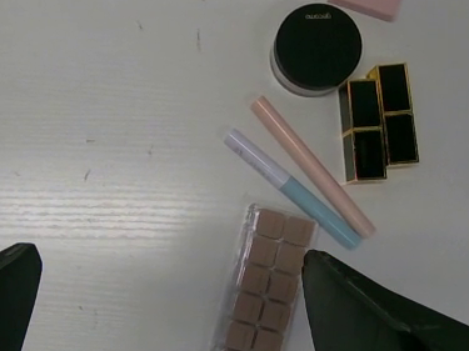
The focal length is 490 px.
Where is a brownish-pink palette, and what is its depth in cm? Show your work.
Location: (278, 236)
Edges: (230, 289), (293, 306)
Size in pixels = sqrt((293 - 230)^2 + (306 - 289)^2) = 65 px
Real size ≈ 4.6 cm
Distance = focal length * real size / size in pixels = 490 * 4.6 / 65 = 34.7 cm
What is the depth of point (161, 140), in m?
0.370
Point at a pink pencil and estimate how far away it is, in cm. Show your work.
Location: (264, 110)
Edges: (257, 101), (370, 235)
Size in pixels = sqrt((370 - 257)^2 + (235 - 101)^2) = 175 px
Real size ≈ 12.9 cm
Distance = focal length * real size / size in pixels = 490 * 12.9 / 175 = 36.1 cm
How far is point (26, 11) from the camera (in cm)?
37.7
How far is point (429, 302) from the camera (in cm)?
36.2
